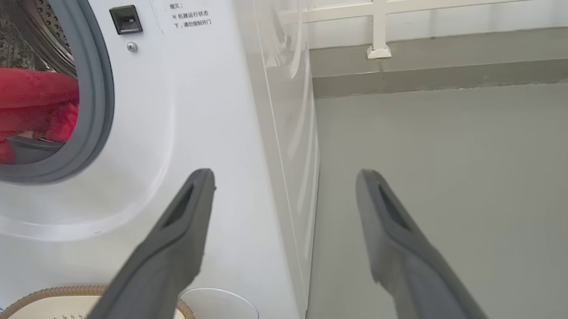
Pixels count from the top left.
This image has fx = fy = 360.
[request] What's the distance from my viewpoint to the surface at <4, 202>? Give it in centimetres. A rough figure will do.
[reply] 44
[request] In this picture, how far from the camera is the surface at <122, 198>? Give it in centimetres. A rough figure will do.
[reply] 40
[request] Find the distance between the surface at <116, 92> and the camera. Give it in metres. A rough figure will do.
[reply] 0.32
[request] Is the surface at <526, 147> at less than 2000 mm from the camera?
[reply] yes
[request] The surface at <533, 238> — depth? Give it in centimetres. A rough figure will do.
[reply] 60
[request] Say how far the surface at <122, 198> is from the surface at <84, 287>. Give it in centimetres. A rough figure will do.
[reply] 17
